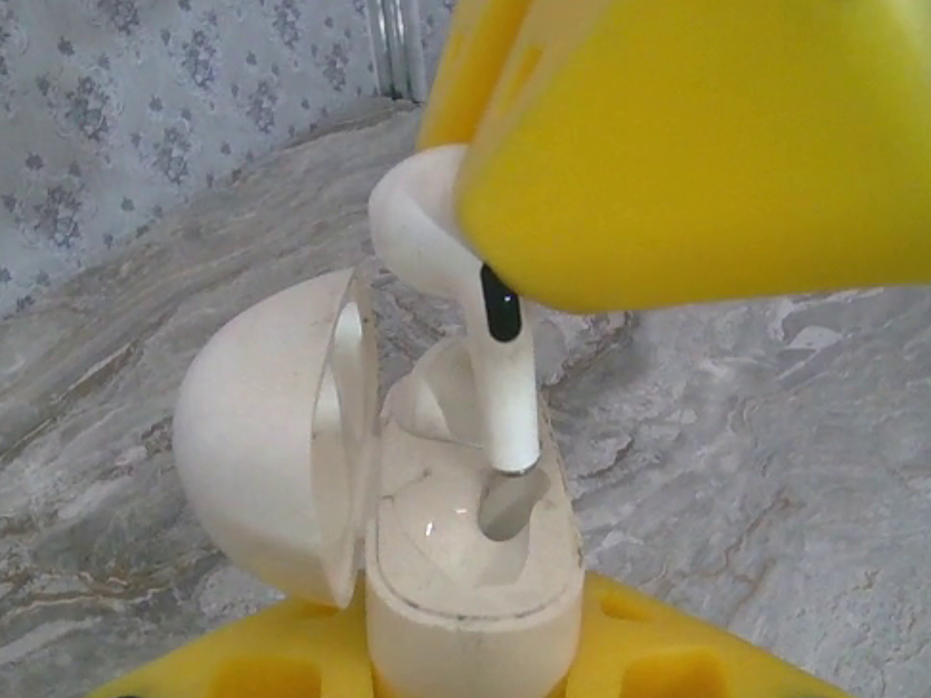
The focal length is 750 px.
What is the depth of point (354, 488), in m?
0.07
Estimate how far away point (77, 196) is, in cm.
58.5
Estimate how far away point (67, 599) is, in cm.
34.7
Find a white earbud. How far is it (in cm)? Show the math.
Location: (413, 226)
Opposite edges: (407, 161), (520, 472)
Size in the image = sqrt((520 - 407)^2 + (472 - 161)^2) = 331 px
Actual size ≈ 3.1 cm
Depth = focal length * actual size / size in the image = 750 * 3.1 / 331 = 7.0 cm
